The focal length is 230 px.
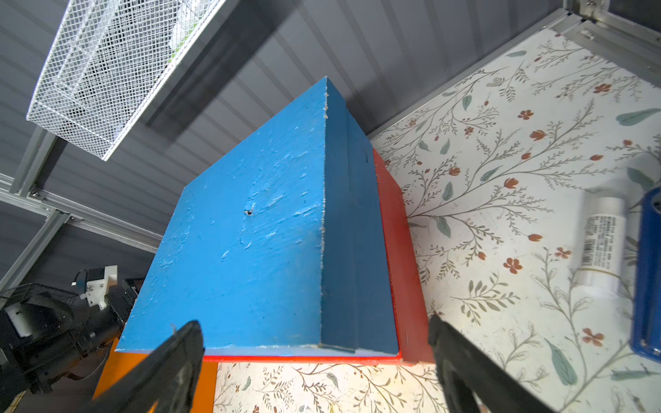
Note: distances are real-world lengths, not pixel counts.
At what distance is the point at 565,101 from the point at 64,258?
1.132 metres

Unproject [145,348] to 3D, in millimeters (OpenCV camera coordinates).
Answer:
(-186, 146, 246)

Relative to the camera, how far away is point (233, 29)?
396 mm

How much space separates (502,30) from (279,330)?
587mm

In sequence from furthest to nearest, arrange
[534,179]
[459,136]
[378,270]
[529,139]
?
[459,136]
[529,139]
[534,179]
[378,270]

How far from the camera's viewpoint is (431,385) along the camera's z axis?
273 millimetres

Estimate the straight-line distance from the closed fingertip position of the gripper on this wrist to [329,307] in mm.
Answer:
48

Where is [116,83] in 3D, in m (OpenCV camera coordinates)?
(-0.293, -0.160, 0.332)

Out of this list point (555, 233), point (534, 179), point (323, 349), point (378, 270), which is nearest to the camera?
point (323, 349)

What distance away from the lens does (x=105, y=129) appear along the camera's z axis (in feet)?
1.235

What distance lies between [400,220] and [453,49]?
0.341 metres

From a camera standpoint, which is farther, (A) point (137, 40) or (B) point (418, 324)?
(A) point (137, 40)

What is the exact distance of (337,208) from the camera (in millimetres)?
189

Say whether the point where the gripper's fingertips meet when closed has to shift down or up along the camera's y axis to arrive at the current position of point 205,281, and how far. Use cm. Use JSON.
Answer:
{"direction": "down", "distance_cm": 2.3}

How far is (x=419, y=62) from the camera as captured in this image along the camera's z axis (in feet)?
1.498

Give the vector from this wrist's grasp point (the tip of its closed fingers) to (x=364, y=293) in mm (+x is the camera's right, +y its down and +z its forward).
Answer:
(35, 17, 88)

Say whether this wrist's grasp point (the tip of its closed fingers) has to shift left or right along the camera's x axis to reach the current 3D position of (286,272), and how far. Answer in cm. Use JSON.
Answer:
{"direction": "left", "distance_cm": 2.5}

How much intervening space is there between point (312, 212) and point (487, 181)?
0.970 feet

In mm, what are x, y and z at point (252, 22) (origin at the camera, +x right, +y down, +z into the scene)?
(-114, -284, 391)

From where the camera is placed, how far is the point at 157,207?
2.369ft

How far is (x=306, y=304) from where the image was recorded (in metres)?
0.143

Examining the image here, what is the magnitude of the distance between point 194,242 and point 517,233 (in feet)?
1.321

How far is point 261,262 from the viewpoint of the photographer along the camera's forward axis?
18.9 cm

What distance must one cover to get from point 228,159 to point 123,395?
0.319 metres

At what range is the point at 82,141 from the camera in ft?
1.288

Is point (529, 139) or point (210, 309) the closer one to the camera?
point (210, 309)

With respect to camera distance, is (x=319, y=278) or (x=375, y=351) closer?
(x=319, y=278)
